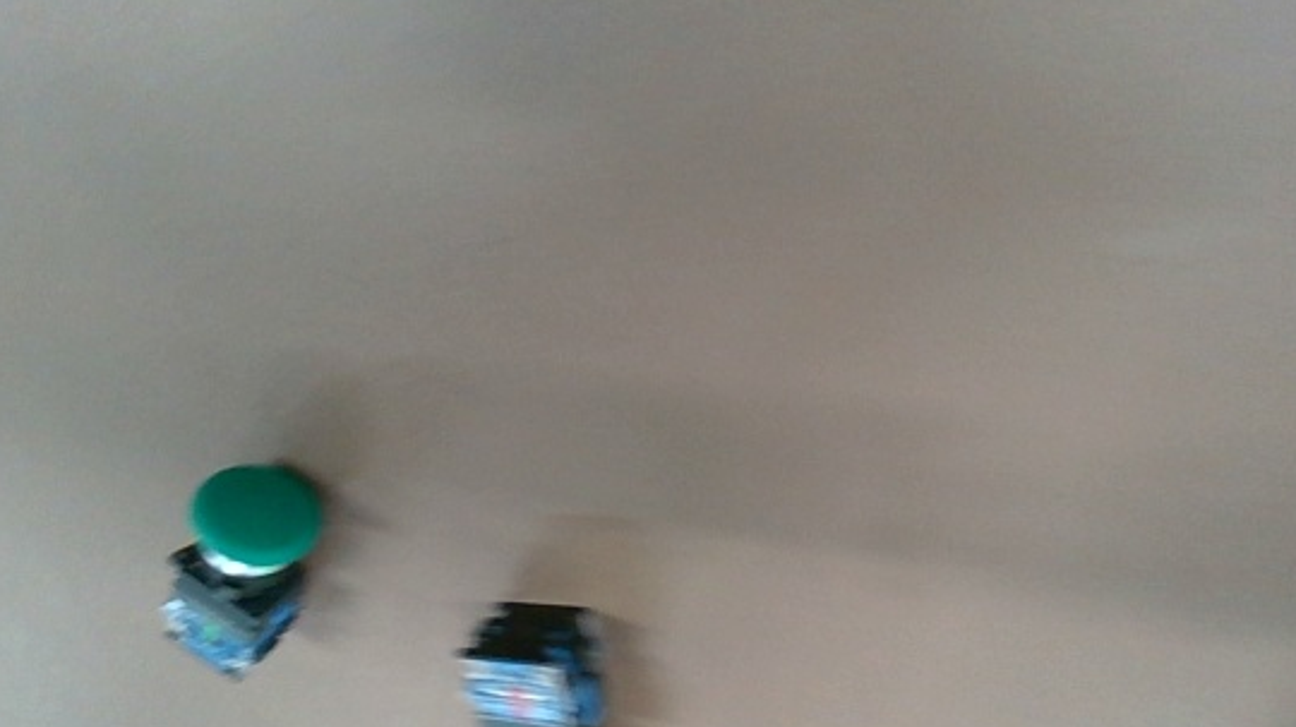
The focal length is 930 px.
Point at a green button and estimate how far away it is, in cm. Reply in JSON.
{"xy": [258, 517], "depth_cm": 28.6}
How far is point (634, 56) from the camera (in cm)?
19.7
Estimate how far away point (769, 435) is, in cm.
23.5
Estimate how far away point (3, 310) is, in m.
0.302
